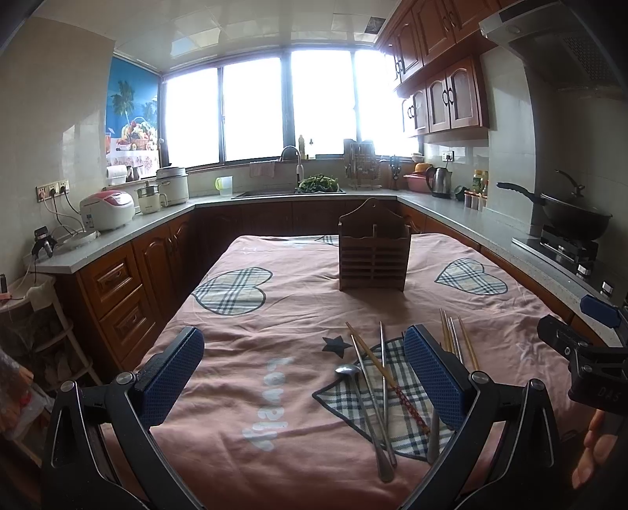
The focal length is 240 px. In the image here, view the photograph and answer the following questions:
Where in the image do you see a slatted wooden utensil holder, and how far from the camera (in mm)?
[373,255], 473 mm

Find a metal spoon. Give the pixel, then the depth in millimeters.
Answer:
(347,370), 291 millimeters

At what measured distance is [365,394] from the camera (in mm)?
257

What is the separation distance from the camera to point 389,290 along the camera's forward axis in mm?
491

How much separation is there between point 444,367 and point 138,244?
50.75 inches

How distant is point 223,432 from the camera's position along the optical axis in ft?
0.66

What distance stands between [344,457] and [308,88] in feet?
8.39

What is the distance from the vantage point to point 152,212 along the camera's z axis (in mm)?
1429

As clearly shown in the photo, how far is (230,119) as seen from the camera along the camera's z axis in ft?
6.81

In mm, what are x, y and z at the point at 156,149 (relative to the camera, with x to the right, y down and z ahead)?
(-1526, -1131, 2028)

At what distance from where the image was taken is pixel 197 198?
1.95m

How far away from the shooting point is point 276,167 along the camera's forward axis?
201.7 centimetres

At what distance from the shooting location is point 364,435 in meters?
0.20

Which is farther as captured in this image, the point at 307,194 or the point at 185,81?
the point at 185,81

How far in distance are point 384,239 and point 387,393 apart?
0.961 ft

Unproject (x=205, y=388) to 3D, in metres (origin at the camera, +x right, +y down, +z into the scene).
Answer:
(-0.127, 0.172, 0.266)

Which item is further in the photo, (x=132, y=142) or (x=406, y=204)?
(x=132, y=142)

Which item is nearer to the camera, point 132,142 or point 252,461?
point 252,461

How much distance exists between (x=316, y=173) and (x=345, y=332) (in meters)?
1.87
